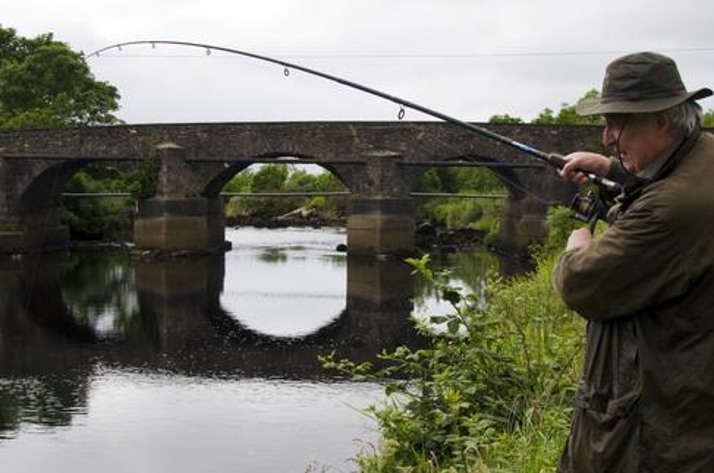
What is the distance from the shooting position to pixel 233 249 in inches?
1585

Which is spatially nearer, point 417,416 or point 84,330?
point 417,416

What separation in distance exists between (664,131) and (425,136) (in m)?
33.2

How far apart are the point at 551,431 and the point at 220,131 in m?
32.7

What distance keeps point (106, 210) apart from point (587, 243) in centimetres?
4329

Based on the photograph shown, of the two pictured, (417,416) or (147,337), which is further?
(147,337)

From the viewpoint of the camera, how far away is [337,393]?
12.8 metres

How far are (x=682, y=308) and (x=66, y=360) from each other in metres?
13.4

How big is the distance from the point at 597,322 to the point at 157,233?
34.1 meters

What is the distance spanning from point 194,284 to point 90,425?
16.2 m

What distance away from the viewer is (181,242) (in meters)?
36.0

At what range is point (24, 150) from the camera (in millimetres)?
36716

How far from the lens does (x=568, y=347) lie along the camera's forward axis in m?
6.19

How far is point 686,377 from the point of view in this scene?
2.54m

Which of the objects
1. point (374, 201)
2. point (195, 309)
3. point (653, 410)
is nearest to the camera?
point (653, 410)

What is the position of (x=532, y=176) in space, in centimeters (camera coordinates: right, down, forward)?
(640, -218, 3779)

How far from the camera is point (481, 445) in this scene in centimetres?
476

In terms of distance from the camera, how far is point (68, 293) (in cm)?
2419

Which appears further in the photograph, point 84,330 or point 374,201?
point 374,201

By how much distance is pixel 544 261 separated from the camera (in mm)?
16338

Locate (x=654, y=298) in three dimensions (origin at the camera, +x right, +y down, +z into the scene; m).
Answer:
(0.73, 0.15, 2.54)

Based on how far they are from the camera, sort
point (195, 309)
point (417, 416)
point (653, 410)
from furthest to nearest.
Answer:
point (195, 309) → point (417, 416) → point (653, 410)

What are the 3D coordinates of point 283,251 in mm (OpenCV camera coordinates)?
(-2800, 568, 39453)
